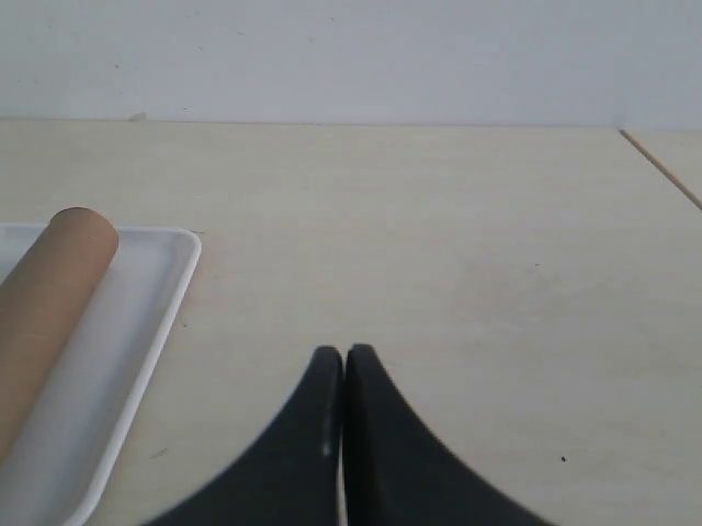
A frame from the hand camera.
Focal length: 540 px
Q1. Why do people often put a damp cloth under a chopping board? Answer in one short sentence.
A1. It stops the board from sliding around while they cut.

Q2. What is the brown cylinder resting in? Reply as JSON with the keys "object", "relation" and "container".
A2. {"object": "brown cylinder", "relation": "in", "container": "white tray"}

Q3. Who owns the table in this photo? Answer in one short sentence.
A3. I can't tell from the photo who owns the table.

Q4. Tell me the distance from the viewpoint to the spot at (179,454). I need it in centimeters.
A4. ~29.3 cm

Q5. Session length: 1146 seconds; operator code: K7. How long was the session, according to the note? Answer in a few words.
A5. 1146 seconds

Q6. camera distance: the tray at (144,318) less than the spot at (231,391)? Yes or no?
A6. No

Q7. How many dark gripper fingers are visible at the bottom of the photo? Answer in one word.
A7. Two

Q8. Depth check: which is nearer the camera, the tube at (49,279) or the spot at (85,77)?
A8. The tube at (49,279)

